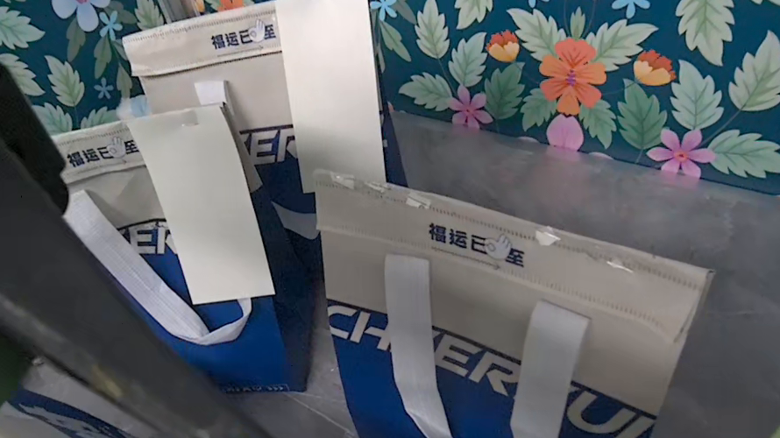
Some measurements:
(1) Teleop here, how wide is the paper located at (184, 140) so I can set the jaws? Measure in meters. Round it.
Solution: The paper located at (184, 140): about 0.06 meters.
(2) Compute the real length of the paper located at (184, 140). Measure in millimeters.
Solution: Approximately 137 millimeters.
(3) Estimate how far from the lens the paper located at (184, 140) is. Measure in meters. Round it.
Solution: About 0.41 meters.
